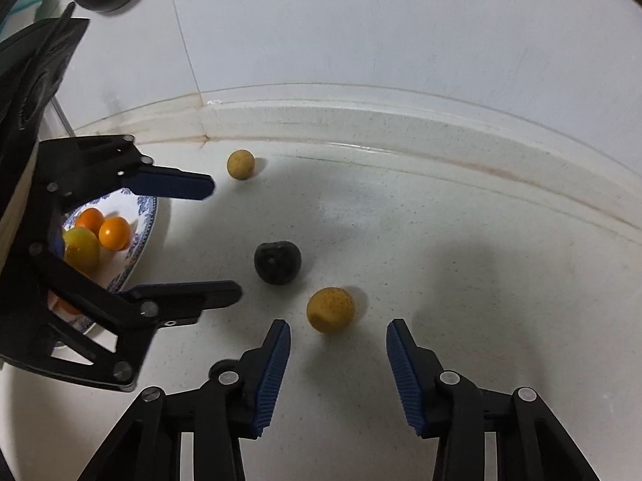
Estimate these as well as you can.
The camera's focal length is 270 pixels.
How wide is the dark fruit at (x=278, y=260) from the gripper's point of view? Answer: 2.9 cm
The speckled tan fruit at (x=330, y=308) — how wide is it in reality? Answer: 2.6 cm
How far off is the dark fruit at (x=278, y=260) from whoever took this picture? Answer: 15.9 cm
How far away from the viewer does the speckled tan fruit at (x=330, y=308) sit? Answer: 14.1 cm
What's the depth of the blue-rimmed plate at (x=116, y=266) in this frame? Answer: 18.4 cm
